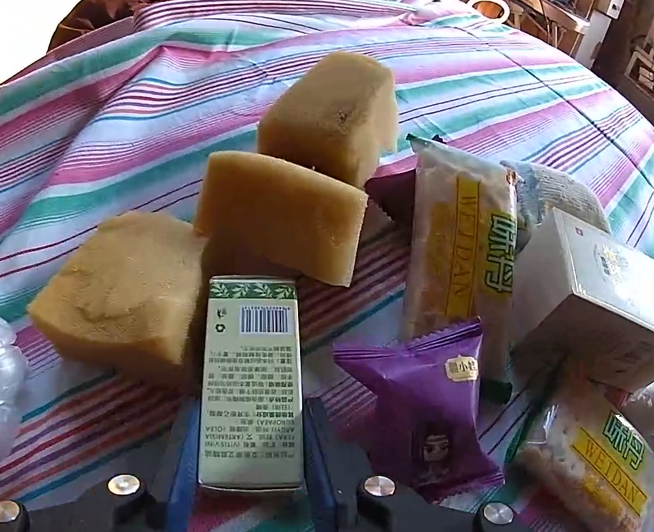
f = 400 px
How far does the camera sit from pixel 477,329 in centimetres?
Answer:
Relative to the camera, pixel 477,329 sits at a depth of 14.3 cm.
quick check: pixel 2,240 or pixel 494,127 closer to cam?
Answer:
Weighing pixel 2,240 against pixel 494,127 for camera distance, the nearer is pixel 2,240.
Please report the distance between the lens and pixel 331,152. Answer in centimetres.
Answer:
The range from the camera to pixel 331,152 is 17.1 cm.
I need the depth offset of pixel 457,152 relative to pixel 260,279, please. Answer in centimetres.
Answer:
Seen from the camera, pixel 457,152 lies further off than pixel 260,279 by about 3.5 cm.
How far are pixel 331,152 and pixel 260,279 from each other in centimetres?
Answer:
From pixel 331,152 to pixel 260,279 it is 7.0 cm.
